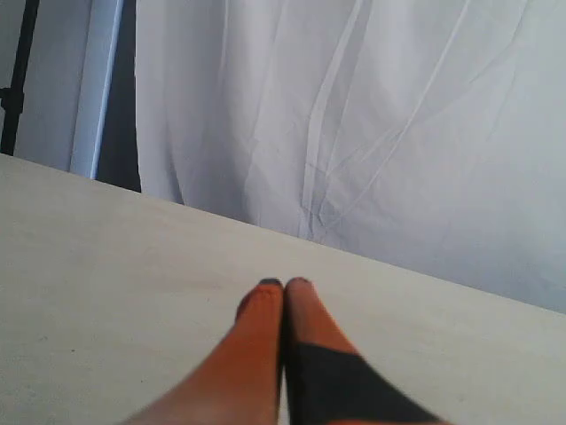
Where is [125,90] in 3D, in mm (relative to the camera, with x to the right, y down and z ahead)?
(-307, -237, 846)

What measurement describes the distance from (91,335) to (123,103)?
0.572 m

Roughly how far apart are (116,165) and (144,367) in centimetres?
60.5

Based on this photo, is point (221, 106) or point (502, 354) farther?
point (221, 106)

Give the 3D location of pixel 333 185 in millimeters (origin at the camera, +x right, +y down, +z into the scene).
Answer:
(95, -51, 828)

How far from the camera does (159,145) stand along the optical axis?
0.818m

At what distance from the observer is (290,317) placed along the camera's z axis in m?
0.096

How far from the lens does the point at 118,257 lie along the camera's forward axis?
0.527 metres

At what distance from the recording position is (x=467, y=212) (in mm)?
840

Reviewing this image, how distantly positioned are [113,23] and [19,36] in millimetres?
167

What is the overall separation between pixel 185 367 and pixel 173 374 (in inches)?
0.55

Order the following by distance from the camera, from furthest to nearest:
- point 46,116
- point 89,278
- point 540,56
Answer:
point 46,116 → point 540,56 → point 89,278

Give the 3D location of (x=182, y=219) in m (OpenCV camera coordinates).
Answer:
(-0.153, 0.011, 0.666)

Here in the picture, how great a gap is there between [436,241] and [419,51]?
363mm

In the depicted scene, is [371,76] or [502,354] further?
[371,76]

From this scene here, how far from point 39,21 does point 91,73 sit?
4.72 inches

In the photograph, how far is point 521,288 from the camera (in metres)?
0.885

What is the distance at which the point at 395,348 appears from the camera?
51.6 centimetres

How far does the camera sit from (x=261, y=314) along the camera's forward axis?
9.5cm

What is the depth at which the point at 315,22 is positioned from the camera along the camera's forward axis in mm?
714

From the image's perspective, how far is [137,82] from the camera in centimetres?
78.4

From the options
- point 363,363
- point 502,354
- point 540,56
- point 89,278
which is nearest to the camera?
point 363,363

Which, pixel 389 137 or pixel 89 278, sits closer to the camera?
pixel 89 278
